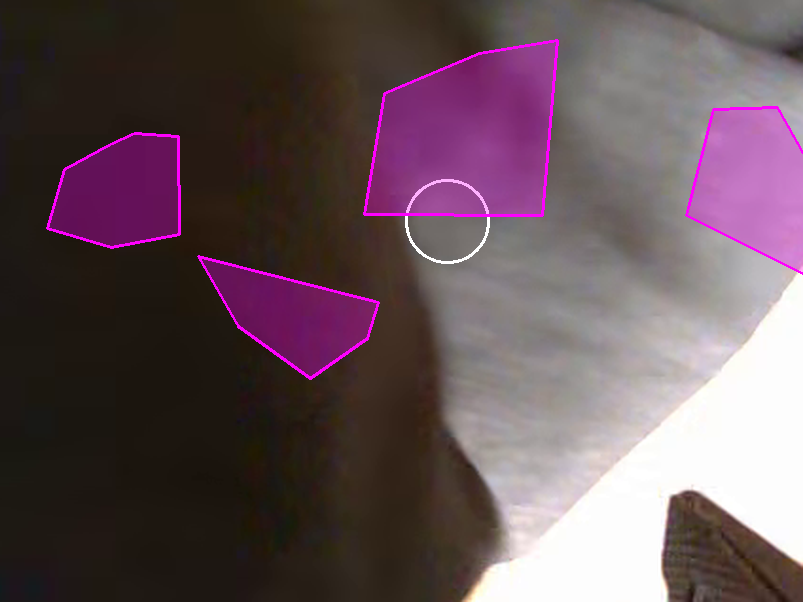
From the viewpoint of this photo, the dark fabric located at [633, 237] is 15.5 cm away.
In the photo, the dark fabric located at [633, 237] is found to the right of the gripper.
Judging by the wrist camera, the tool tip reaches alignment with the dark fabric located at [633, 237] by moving up.
